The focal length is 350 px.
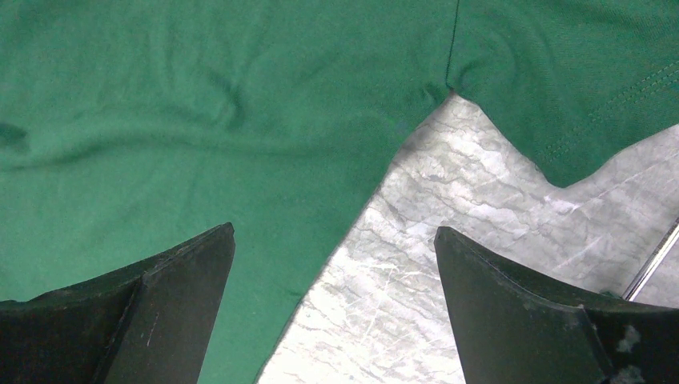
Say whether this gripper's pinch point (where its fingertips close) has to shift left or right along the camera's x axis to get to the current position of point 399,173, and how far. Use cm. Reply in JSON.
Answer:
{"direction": "right", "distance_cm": 3.7}

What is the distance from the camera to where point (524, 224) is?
0.19m

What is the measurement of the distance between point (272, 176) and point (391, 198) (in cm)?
7.6

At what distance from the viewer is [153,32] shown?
0.22m

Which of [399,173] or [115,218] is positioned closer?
[399,173]

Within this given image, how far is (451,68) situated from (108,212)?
26.5 cm

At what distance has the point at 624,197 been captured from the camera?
176 millimetres

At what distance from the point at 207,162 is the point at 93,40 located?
0.11 metres

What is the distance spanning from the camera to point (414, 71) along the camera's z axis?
183mm

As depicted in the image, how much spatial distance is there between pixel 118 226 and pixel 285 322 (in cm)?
14.9

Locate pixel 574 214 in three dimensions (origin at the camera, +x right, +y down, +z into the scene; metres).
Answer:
(0.122, 0.013, 0.184)

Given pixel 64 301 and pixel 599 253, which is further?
pixel 599 253

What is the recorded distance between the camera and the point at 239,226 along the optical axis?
0.24m

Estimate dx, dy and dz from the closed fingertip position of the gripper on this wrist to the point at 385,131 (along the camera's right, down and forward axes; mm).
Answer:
(26, -49, 28)

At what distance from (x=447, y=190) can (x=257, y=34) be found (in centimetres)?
14.2

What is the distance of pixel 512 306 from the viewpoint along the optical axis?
80 millimetres

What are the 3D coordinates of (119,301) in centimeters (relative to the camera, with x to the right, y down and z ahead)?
(-5.0, 2.4, 7.5)

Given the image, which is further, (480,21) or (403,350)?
(403,350)

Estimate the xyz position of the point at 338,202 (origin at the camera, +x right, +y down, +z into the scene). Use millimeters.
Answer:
(-5, 8, 216)

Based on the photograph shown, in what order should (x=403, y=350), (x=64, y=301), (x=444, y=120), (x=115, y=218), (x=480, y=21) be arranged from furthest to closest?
(x=115, y=218)
(x=403, y=350)
(x=444, y=120)
(x=480, y=21)
(x=64, y=301)

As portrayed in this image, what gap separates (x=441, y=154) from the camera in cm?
19.4

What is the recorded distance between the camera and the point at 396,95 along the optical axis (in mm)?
188

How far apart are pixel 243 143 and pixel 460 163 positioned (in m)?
0.13

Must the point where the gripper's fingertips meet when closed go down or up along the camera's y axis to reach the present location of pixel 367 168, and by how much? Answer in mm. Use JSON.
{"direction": "up", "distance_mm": 32}

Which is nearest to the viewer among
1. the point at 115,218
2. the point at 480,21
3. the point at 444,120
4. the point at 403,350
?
the point at 480,21

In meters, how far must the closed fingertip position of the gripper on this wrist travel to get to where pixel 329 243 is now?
0.08

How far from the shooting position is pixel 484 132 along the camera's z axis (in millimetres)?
186
